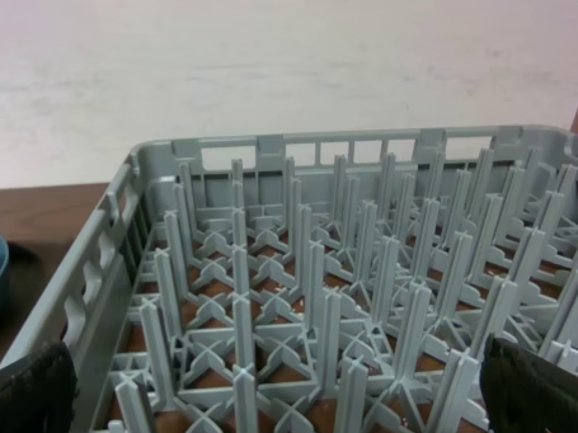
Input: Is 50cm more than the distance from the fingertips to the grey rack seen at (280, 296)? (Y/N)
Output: Y
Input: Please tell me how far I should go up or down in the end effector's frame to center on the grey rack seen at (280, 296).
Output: down by 12.6cm
